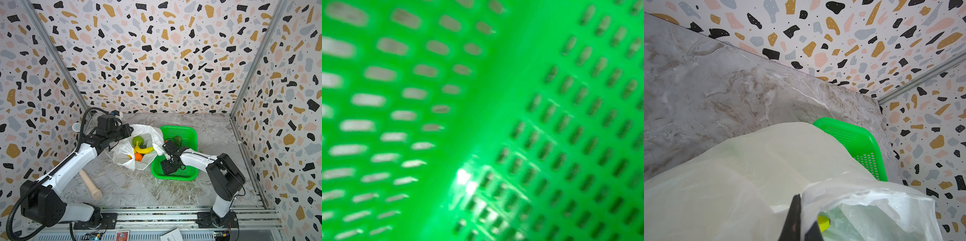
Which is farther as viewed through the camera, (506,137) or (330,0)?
(506,137)

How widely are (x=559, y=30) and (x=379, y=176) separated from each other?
0.238 feet

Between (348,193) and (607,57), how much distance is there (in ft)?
0.291

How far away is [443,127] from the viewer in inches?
4.06

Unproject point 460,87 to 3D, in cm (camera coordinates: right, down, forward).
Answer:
(-0.6, -1.0, 9.7)

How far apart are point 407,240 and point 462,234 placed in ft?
0.070

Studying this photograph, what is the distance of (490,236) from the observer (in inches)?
4.44

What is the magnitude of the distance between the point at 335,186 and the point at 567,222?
2.84 inches

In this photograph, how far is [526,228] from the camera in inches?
4.18

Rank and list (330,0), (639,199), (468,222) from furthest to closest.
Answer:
1. (468,222)
2. (639,199)
3. (330,0)

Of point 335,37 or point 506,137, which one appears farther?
point 506,137

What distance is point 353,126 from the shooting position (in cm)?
8.1

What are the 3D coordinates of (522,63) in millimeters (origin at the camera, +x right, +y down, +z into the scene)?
(15, -19, 101)

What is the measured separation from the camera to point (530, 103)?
10.2cm

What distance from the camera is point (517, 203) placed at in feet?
0.351

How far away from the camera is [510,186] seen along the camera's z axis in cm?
10.8

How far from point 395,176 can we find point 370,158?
1.3 centimetres

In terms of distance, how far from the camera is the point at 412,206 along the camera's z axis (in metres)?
0.116

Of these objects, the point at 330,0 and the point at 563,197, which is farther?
the point at 563,197

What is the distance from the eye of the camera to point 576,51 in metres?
0.094

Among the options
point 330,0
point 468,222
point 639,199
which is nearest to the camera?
point 330,0

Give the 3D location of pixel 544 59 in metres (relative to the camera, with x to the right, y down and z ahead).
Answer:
(0.022, -0.020, 0.098)
